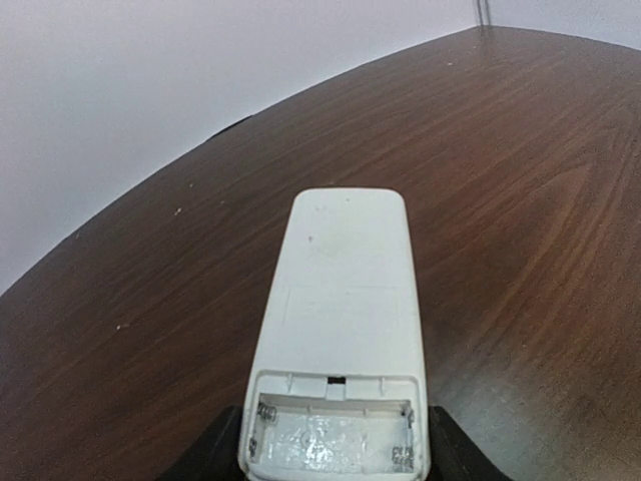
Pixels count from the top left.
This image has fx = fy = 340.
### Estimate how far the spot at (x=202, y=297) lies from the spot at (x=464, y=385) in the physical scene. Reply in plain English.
The straight-line distance between the spot at (x=464, y=385) and the spot at (x=202, y=297) is 0.169m.

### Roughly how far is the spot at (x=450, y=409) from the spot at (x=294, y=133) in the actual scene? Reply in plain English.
A straight line from the spot at (x=450, y=409) to the spot at (x=294, y=133) would be 0.327m long.

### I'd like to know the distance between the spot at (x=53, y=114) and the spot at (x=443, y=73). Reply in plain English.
The distance separating the spot at (x=53, y=114) and the spot at (x=443, y=73) is roughly 0.550m.

